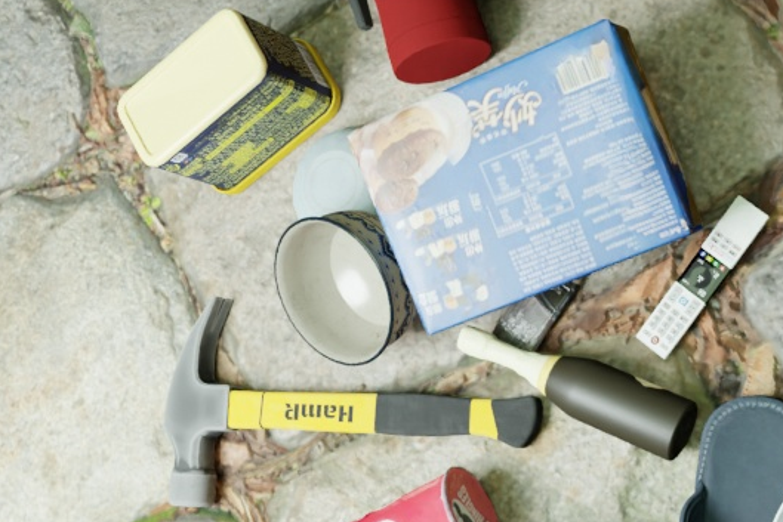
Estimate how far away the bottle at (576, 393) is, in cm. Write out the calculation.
Opposite edges: (458, 333), (690, 438)
Real span across the line of sight ≈ 18.3 cm
Span in pixels = sqrt((690 - 458)^2 + (438 - 333)^2) = 255 px
Focal length ≈ 1360 px
Depth = focal length * real span / span in pixels = 1360 * 18.3 / 255 = 97.6 cm
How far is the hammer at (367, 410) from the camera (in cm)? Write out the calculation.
Opposite edges: (190, 332), (534, 439)
Real span across the line of sight ≈ 28.0 cm
Span in pixels = sqrt((534 - 190)^2 + (439 - 332)^2) = 360 px
Depth = focal length * real span / span in pixels = 1360 * 28.0 / 360 = 105.8 cm
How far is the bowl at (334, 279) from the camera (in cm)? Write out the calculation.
Opposite edges: (343, 211), (342, 364)
Real span across the line of sight ≈ 11.4 cm
Span in pixels = sqrt((343 - 342)^2 + (364 - 211)^2) = 153 px
Depth = focal length * real span / span in pixels = 1360 * 11.4 / 153 = 101.3 cm
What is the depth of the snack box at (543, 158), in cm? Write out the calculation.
Opposite edges: (386, 232), (660, 122)
Real span across the line of sight ≈ 20.7 cm
Span in pixels = sqrt((660 - 386)^2 + (232 - 122)^2) = 295 px
Depth = focal length * real span / span in pixels = 1360 * 20.7 / 295 = 95.4 cm
